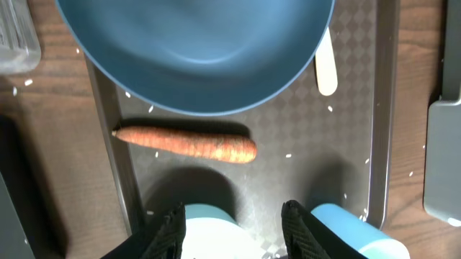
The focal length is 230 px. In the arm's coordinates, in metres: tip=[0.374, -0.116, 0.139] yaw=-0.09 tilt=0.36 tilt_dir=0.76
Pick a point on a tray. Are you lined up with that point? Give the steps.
Tray: at (320, 135)
Spot straight below the gripper: (199, 142)
Gap right in the image: about 0.138 m
Gap up in the image: about -0.004 m
Image right, in the arm's axes = (cos(yaw), sin(yaw)) = (cos(-0.09), sin(-0.09)) = (0.996, -0.090)
Image up, in the arm's axes = (-sin(yaw), cos(yaw)) = (0.090, 0.996)
Move = gap right * image right + gap up * image up = 0.138 * (0.996, -0.090) + (-0.004) * (0.090, 0.996) = (0.137, -0.016) m
Goal = tip + move = (0.374, -0.116) + (0.137, -0.016) = (0.511, -0.132) m
Distance to move = sqrt(0.137^2 + (-0.016)^2) = 0.138 m
Lined up (within 0.02 m)? 0.138 >= 0.02, so no
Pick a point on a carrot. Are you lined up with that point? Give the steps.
Carrot: at (231, 148)
Spot straight below the gripper: (199, 142)
Gap right in the image: about 0.029 m
Gap up in the image: about -0.006 m
Image right, in the arm's axes = (cos(yaw), sin(yaw)) = (cos(-0.09), sin(-0.09)) = (0.996, -0.090)
Image up, in the arm's axes = (-sin(yaw), cos(yaw)) = (0.090, 0.996)
Move = gap right * image right + gap up * image up = 0.029 * (0.996, -0.090) + (-0.006) * (0.090, 0.996) = (0.028, -0.009) m
Goal = tip + move = (0.374, -0.116) + (0.028, -0.009) = (0.402, -0.125) m
Distance to move = sqrt(0.028^2 + (-0.009)^2) = 0.029 m
Lined up (within 0.02 m)? 0.029 >= 0.02, so no
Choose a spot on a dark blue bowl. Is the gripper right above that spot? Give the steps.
Dark blue bowl: at (205, 56)
Spot straight below the gripper: (199, 142)
Gap right in the image: about 0.008 m
Gap up in the image: about 0.077 m
Image right, in the arm's axes = (cos(yaw), sin(yaw)) = (cos(-0.09), sin(-0.09)) = (0.996, -0.090)
Image up, in the arm's axes = (-sin(yaw), cos(yaw)) = (0.090, 0.996)
Move = gap right * image right + gap up * image up = 0.008 * (0.996, -0.090) + 0.077 * (0.090, 0.996) = (0.015, 0.076) m
Goal = tip + move = (0.374, -0.116) + (0.015, 0.076) = (0.389, -0.040) m
Distance to move = sqrt(0.015^2 + 0.076^2) = 0.077 m
Lined up (within 0.02 m)? 0.077 >= 0.02, so no
